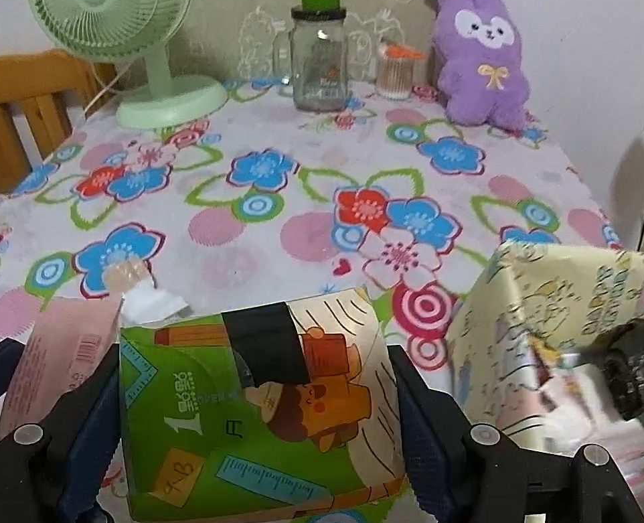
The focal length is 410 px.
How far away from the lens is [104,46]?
15.64 inches

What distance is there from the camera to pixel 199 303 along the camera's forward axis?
0.294 meters

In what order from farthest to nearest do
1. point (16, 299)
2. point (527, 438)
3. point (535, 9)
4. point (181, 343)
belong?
point (535, 9) → point (16, 299) → point (527, 438) → point (181, 343)

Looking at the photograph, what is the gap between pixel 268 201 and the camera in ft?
1.264

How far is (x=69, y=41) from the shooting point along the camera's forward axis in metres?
0.390

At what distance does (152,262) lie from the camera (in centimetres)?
32.4

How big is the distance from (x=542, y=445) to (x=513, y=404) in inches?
0.98

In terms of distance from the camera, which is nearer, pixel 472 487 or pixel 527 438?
pixel 472 487

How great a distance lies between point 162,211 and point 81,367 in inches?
10.61

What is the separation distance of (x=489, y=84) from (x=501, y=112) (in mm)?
41

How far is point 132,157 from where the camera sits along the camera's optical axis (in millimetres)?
456

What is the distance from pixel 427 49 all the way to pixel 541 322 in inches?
20.44

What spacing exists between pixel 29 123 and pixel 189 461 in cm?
87.4

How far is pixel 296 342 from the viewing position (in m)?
0.105

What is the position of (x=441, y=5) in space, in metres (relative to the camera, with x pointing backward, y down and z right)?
(-0.504, -0.368, 0.190)

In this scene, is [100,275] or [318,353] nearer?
[318,353]

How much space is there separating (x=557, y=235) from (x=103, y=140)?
1.847 feet

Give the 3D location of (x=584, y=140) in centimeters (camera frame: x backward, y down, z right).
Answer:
(-65.7, -22.2, 51.9)

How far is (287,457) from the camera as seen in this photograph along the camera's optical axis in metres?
0.090

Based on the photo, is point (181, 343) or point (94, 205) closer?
point (181, 343)

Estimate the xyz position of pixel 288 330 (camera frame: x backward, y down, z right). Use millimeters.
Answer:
(-106, 18, -8)

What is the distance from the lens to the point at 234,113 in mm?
536

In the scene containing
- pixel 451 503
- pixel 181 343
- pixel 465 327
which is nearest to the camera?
pixel 451 503
